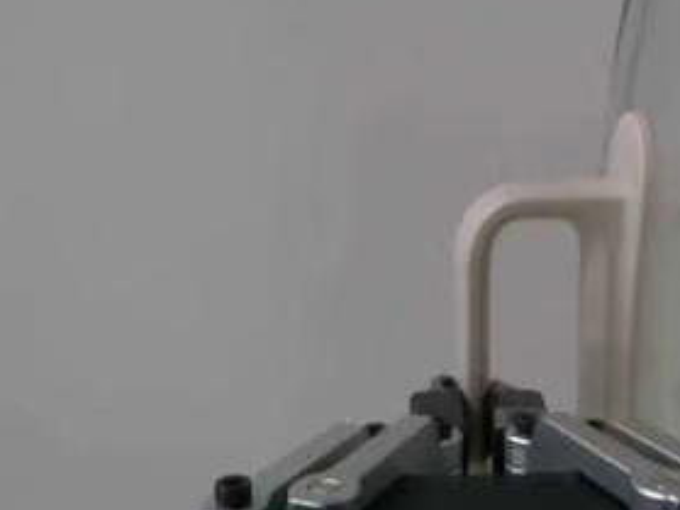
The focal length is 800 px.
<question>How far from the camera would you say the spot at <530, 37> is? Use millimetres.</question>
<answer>496 millimetres.</answer>
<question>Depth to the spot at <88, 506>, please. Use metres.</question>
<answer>0.584 metres.</answer>
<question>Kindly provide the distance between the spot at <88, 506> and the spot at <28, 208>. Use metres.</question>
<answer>0.208 metres.</answer>
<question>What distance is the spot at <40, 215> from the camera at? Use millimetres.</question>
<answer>554 millimetres.</answer>
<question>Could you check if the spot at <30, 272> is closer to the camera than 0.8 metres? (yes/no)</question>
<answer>Yes.</answer>
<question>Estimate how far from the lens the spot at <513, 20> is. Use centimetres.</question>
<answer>49.6 centimetres.</answer>
